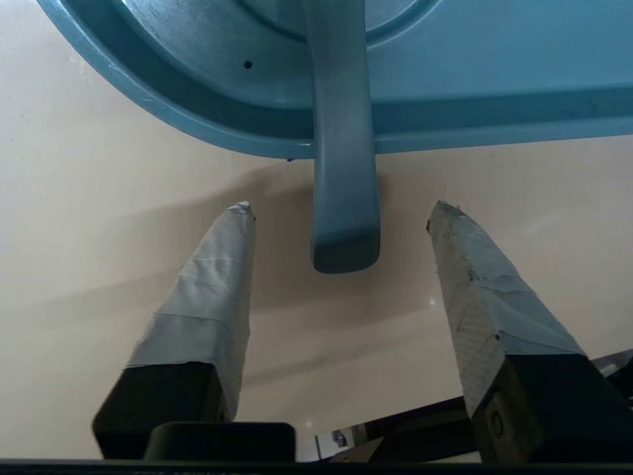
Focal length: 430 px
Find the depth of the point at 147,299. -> 8.2 in.
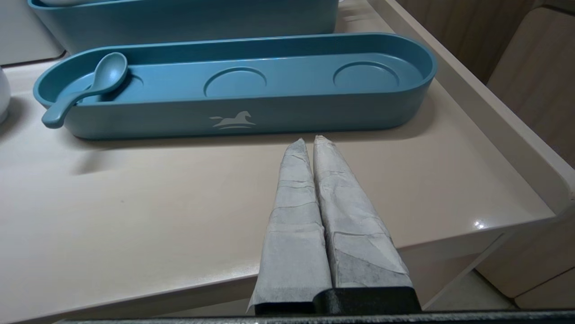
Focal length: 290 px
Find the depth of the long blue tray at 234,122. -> 11.2 in.
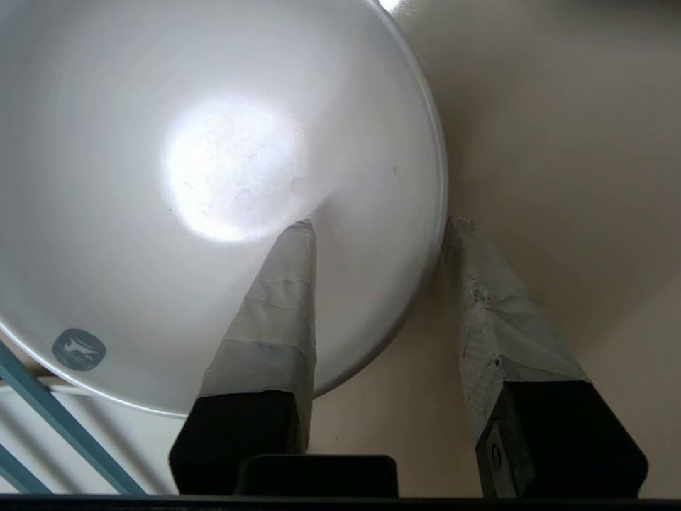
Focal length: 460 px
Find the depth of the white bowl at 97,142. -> 6.5 in.
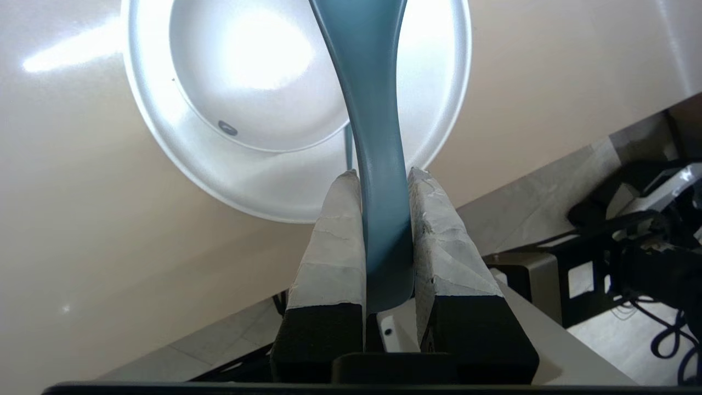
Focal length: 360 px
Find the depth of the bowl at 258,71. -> 11.1 in.
